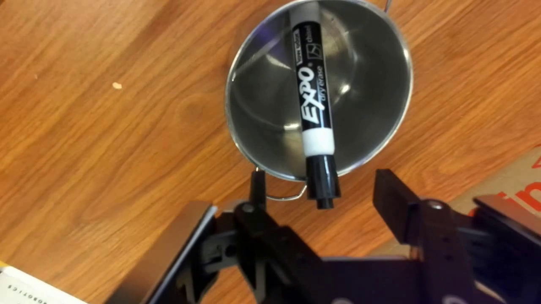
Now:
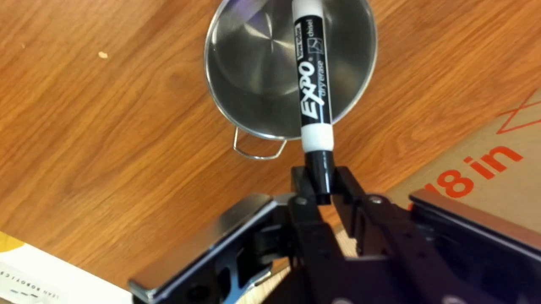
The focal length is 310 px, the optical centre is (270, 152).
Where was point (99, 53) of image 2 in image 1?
[114, 84]
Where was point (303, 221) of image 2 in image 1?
on the gripper
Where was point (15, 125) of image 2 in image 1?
[24, 156]
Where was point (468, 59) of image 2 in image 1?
[502, 89]
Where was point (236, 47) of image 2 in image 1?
[257, 78]
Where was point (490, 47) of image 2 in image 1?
[526, 77]
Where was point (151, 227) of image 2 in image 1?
hidden
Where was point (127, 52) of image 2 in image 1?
[142, 83]
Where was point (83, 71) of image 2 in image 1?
[96, 102]
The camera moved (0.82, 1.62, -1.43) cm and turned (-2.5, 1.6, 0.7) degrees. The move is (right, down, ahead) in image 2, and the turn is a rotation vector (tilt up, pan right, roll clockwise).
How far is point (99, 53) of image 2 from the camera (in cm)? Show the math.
In image 1: (114, 84)
Lens distortion: small
Without the rotation = (114, 84) rotated by (2.5, -1.6, -0.7) degrees = (100, 71)
Parallax in y = 71 - 53 = 18 px
Pixels from centre = 71 - 152 = -81 px
Depth = (focal length * move down - pixels from centre * move ahead) / parallax = (310 * 1.62 - (-81) * (-1.43)) / 18 = (502.2 - 115.83) / 18 = 386.37 / 18 = 21.5 cm
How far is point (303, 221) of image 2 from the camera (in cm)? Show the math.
In image 1: it moves with the camera, so can't triangulate
Depth by eye ~ 11.2 cm
